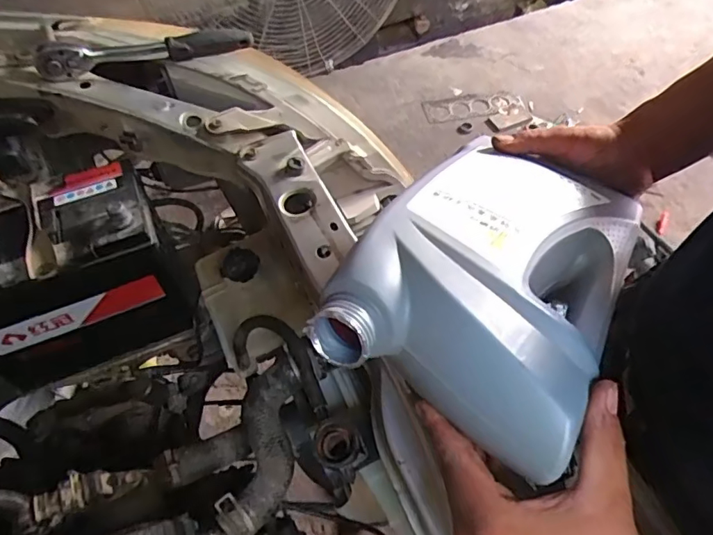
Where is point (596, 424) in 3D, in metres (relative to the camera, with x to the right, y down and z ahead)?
(0.135, 0.089, 0.291)

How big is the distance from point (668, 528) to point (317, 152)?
53.6 cm

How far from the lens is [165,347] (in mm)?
688

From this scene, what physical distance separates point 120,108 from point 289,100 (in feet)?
0.643

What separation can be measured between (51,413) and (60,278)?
19.4 cm

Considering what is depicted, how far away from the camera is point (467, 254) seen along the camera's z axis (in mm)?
349

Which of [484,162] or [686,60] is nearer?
[484,162]

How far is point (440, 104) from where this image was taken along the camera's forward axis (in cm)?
220.2

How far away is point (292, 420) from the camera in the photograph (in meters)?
0.648

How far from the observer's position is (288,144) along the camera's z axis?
58.6cm

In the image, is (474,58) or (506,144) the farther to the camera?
(474,58)

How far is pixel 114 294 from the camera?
58.1 centimetres

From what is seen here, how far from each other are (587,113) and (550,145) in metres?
1.868

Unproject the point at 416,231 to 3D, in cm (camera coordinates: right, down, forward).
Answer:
(4.1, -2.4, 35.4)

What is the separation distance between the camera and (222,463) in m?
0.561

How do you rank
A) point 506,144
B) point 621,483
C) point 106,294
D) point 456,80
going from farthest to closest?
point 456,80
point 106,294
point 506,144
point 621,483

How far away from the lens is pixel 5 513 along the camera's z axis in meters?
0.483

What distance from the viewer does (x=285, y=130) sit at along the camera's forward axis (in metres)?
0.605

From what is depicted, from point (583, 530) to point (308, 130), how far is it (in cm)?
50.6

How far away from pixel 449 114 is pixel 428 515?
6.520 feet

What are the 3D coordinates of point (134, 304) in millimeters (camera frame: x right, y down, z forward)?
(-261, 44, 607)

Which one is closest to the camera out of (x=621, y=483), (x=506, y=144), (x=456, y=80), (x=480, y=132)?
(x=621, y=483)

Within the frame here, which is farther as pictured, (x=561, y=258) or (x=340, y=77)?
(x=340, y=77)
